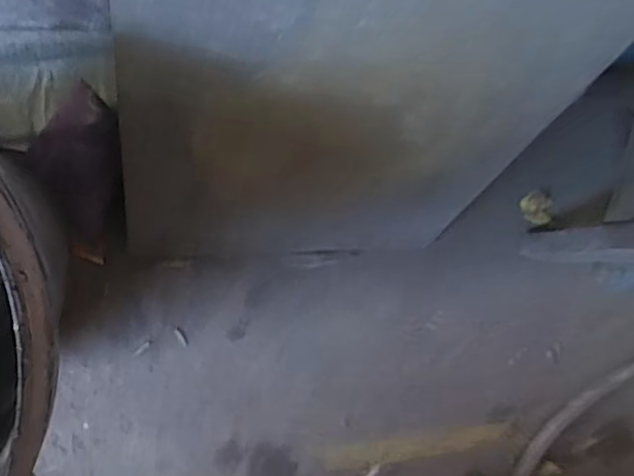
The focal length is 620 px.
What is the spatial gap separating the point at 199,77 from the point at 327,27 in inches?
3.19

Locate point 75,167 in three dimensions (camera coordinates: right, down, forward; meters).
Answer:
(-0.233, -0.067, 0.570)

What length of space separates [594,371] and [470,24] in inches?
20.22

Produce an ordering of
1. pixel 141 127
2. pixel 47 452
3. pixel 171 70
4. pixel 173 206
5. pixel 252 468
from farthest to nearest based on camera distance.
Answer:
pixel 252 468
pixel 47 452
pixel 173 206
pixel 141 127
pixel 171 70

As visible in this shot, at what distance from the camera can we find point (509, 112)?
0.48 meters

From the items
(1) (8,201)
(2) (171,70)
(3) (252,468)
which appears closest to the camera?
(1) (8,201)

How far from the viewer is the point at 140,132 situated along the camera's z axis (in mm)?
420

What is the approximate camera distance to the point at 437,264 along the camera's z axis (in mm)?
711

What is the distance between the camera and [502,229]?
0.73 m

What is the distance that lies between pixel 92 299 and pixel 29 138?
0.18m

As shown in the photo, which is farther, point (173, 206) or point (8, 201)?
point (173, 206)

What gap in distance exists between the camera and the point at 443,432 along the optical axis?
739 mm

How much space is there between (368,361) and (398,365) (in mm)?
31

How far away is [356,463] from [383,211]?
27.9cm

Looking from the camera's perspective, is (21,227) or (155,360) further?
(155,360)

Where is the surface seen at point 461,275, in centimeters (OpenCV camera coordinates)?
(14.1, 3.7, 72.2)

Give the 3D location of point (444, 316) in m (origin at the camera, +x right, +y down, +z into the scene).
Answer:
(0.124, 0.081, 0.728)

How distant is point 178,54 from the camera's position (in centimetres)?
35.1

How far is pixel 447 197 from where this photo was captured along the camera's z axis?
61.6 cm

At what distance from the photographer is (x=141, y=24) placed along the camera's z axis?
1.060 ft

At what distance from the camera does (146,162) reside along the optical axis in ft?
1.49

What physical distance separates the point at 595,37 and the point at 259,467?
50.1cm

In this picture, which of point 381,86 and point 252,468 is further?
point 252,468
